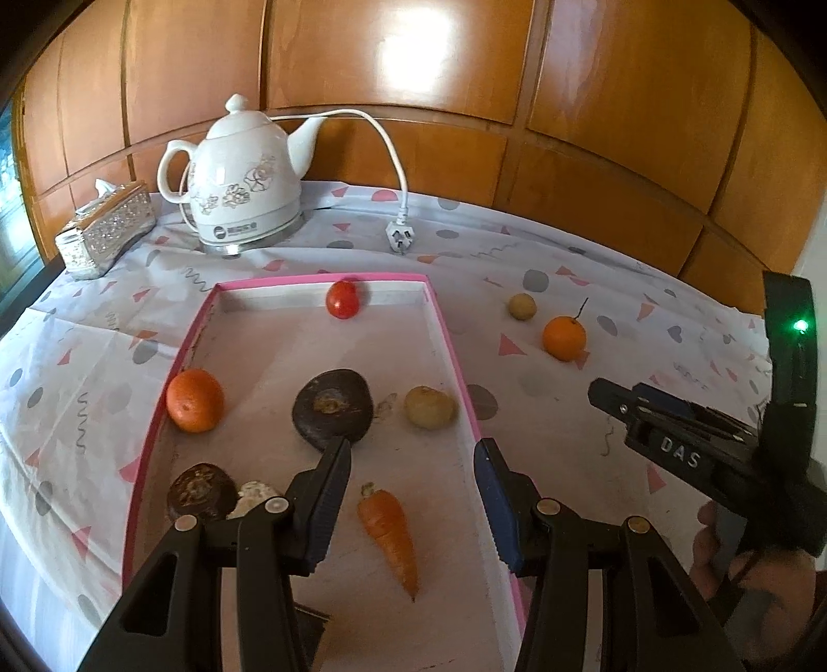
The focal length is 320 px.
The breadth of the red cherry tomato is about 0.026 m.
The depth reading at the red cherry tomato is 0.239 m.
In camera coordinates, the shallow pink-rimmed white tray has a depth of 0.233 m.
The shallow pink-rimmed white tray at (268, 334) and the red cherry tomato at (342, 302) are 0.065 m apart.
